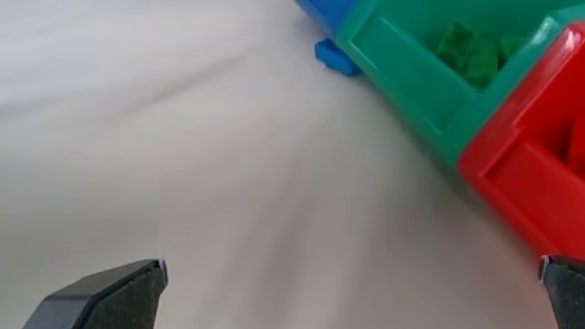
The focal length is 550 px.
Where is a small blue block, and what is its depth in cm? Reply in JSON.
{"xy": [334, 59], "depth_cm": 33.2}
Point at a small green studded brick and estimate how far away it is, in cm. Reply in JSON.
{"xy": [453, 50], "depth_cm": 30.6}
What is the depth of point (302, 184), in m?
0.274
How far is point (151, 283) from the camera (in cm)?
9.5
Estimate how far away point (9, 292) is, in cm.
22.5
